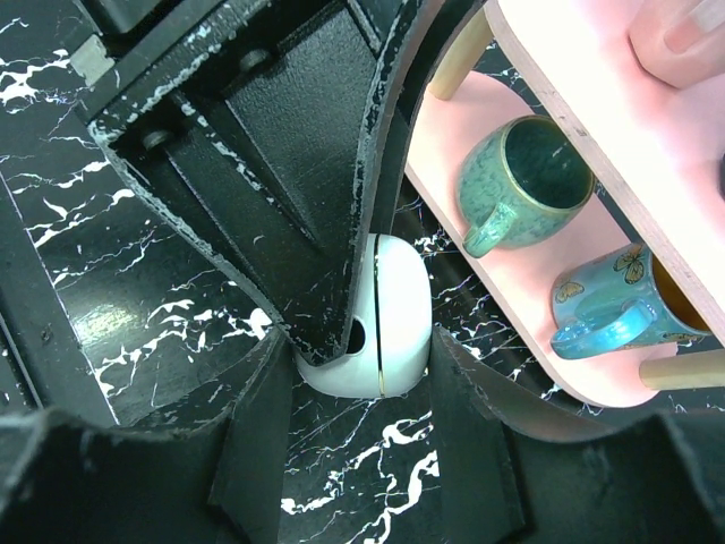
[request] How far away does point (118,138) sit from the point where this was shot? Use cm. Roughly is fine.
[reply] 9
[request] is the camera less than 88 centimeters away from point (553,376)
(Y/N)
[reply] Y
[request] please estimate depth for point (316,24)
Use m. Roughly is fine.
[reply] 0.09
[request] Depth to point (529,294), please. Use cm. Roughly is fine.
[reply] 42
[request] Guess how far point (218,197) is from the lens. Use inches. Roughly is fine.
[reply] 4
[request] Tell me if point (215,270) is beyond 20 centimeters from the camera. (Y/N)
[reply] Y
